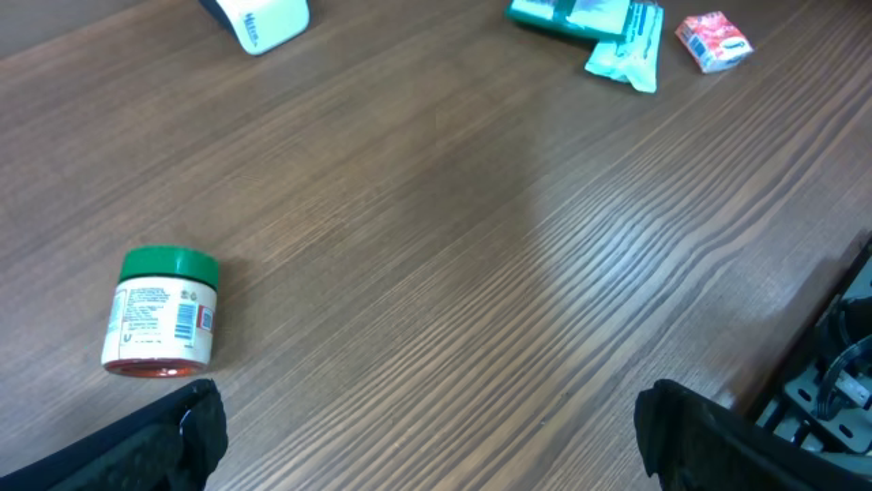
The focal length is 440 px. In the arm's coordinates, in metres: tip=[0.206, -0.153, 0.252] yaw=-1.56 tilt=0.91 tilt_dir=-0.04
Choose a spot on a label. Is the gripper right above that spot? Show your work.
Label: pixel (161, 314)
Where the gripper would land: (412, 444)
Gap right in the picture: about -0.173 m
Gap up in the picture: about 0.077 m
Picture right, in the arm's axes = (cos(yaw), sin(yaw)) = (cos(-1.56), sin(-1.56)) = (0.011, -1.000)
Picture up, in the arm's axes = (-sin(yaw), cos(yaw)) = (1.000, 0.011)
Move = gap right * picture right + gap up * picture up = -0.173 * (0.011, -1.000) + 0.077 * (1.000, 0.011) = (0.075, 0.174) m
New position = tip + move = (0.206, -0.153) + (0.075, 0.174) = (0.281, 0.021) m
Length of the move = sqrt(0.075^2 + 0.174^2) = 0.189 m
Lined up (within 0.02 m)? 0.189 >= 0.02, so no
